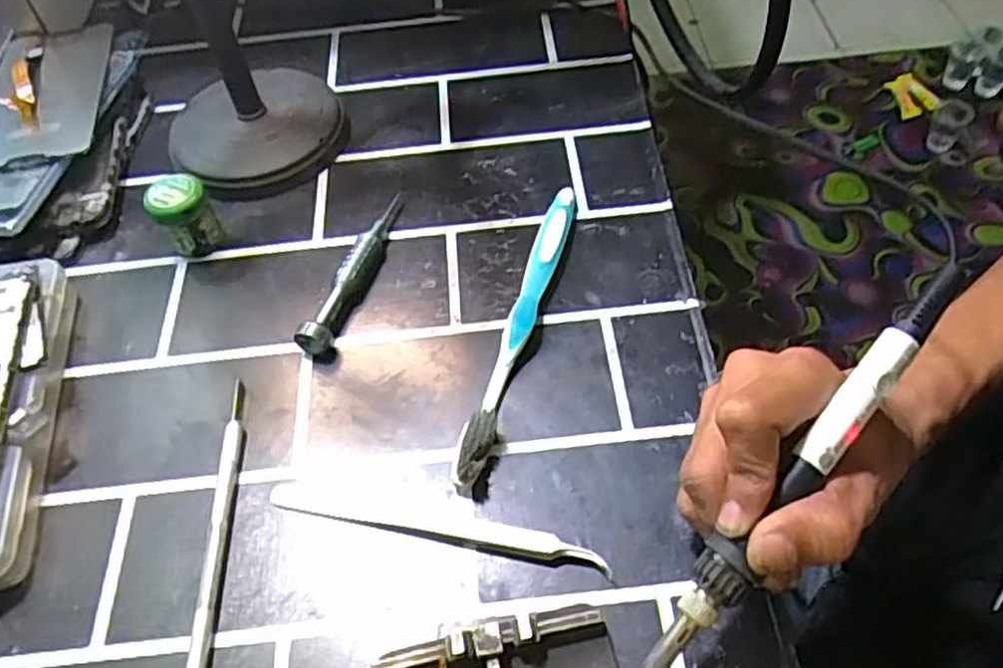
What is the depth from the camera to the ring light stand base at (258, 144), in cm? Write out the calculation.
Edge pixels: (168, 133), (347, 132)
True size parallel to the image plane: about 11.1 cm
Size in pixels = sqrt((347 - 168)^2 + (133 - 132)^2) = 179 px
Focal length: about 760 px
Depth = focal length * true size / size in pixels = 760 * 11.1 / 179 = 47.1 cm
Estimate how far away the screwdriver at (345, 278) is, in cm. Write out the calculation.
Edge pixels: (404, 202), (303, 352)
True size parallel to the image plane: about 9.6 cm
Size in pixels = sqrt((404 - 303)^2 + (352 - 202)^2) = 181 px
Depth = focal length * true size / size in pixels = 760 * 9.6 / 181 = 40.3 cm
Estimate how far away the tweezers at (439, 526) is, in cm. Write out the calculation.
Edge pixels: (273, 488), (601, 557)
True size parallel to the image plane: about 14.1 cm
Size in pixels = sqrt((601 - 273)^2 + (557 - 488)^2) = 335 px
Depth = focal length * true size / size in pixels = 760 * 14.1 / 335 = 32.0 cm
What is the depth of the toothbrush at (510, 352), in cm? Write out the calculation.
Edge pixels: (572, 188), (458, 493)
True size parallel to the image plane: about 16.1 cm
Size in pixels = sqrt((572 - 458)^2 + (493 - 188)^2) = 326 px
Depth = focal length * true size / size in pixels = 760 * 16.1 / 326 = 37.5 cm
